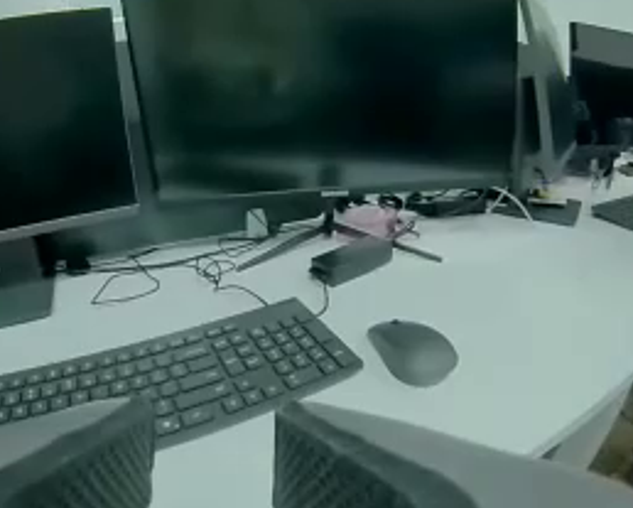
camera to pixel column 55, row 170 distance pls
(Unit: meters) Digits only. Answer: 0.436
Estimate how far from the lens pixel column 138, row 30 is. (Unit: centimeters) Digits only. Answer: 45.3
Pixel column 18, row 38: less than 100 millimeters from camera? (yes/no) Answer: no
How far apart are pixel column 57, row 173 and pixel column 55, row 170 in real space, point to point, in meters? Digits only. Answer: 0.005
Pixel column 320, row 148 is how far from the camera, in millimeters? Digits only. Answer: 585
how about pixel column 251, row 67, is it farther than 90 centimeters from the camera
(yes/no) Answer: no
